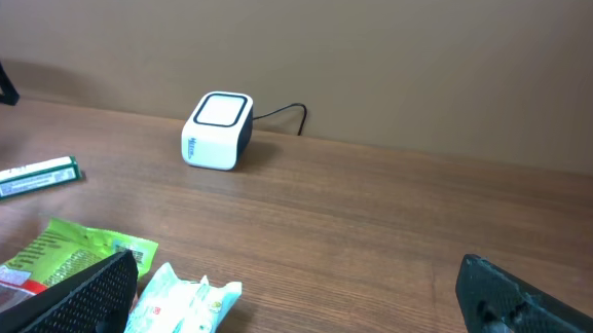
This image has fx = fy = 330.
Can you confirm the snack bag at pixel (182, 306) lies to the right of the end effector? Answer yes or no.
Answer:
No.
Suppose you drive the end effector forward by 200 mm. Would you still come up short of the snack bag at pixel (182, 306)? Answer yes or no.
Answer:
No.
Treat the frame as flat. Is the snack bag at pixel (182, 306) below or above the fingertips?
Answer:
Below.
